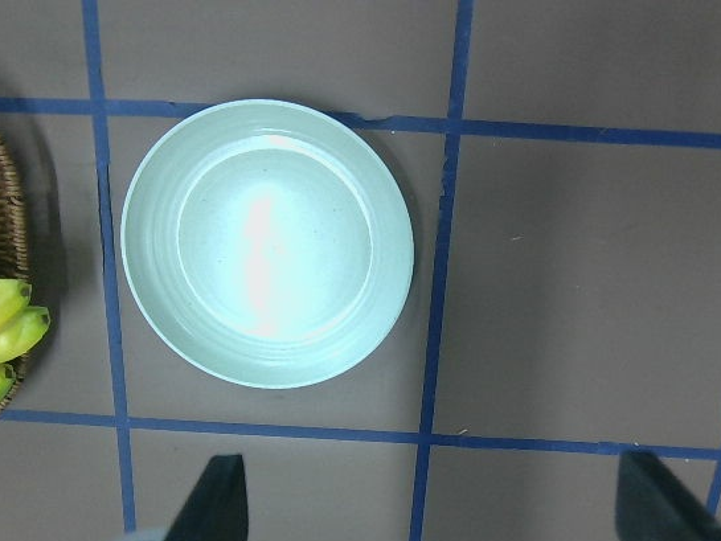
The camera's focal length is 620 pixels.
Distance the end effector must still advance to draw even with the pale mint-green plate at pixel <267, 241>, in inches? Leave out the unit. 11.0
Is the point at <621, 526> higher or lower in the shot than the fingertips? lower
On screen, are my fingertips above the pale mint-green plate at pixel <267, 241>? no
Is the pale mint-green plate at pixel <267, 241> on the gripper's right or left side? left
